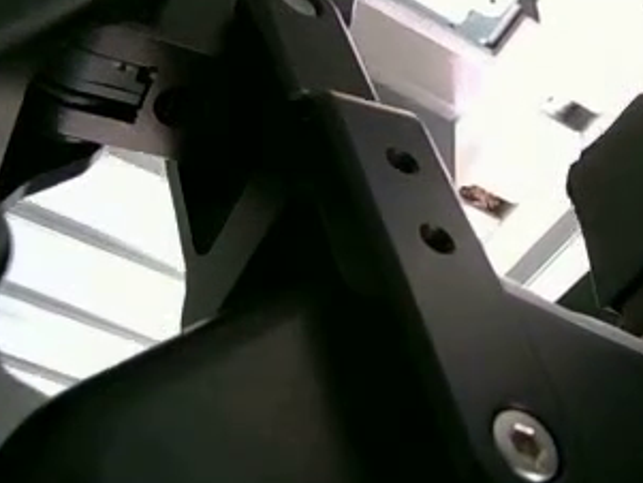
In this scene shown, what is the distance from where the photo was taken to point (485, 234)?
10.50 inches

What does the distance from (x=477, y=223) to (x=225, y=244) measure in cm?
16.5

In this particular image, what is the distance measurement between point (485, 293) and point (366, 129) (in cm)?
2.4

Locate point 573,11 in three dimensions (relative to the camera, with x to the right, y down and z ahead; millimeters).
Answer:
(64, -59, 211)

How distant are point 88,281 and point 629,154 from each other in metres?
0.195

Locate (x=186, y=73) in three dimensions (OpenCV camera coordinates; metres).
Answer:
(-0.017, -0.022, 0.113)

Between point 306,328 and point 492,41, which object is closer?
point 306,328

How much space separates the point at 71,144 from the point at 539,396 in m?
0.068

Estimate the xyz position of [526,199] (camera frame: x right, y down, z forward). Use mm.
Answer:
(63, -13, 257)

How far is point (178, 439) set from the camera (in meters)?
0.066

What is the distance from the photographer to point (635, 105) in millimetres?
153

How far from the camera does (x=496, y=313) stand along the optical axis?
80 millimetres

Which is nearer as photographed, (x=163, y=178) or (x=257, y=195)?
(x=257, y=195)

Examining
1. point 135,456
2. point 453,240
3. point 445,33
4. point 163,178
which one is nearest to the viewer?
point 135,456

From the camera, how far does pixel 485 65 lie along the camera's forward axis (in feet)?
0.736

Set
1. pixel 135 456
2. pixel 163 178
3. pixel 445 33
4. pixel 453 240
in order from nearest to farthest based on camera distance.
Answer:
pixel 135 456 → pixel 453 240 → pixel 445 33 → pixel 163 178

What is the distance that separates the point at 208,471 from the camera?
2.57 inches

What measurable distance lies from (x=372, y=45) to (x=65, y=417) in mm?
173

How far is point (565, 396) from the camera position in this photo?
0.085 m

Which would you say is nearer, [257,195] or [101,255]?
[257,195]

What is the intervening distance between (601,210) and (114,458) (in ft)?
0.358

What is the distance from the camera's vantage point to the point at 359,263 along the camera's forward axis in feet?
0.270

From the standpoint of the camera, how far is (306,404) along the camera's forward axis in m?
0.073
